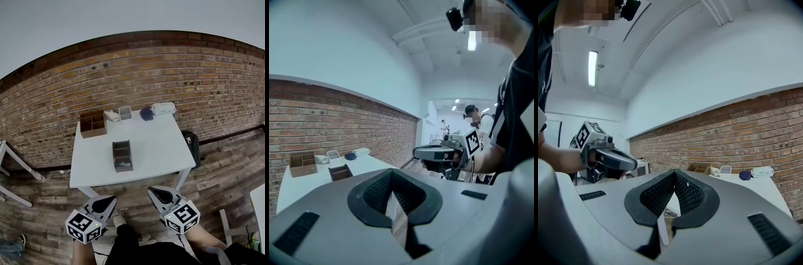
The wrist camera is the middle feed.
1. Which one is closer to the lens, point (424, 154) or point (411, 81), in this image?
point (424, 154)
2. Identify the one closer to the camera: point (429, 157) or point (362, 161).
point (429, 157)
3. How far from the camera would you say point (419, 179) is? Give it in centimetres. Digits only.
8.5
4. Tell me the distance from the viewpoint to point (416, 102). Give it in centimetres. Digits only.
188.4
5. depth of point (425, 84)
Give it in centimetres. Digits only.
225.5
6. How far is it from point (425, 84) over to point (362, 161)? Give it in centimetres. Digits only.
268.3
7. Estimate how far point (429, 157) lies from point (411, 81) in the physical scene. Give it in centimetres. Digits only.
184.2
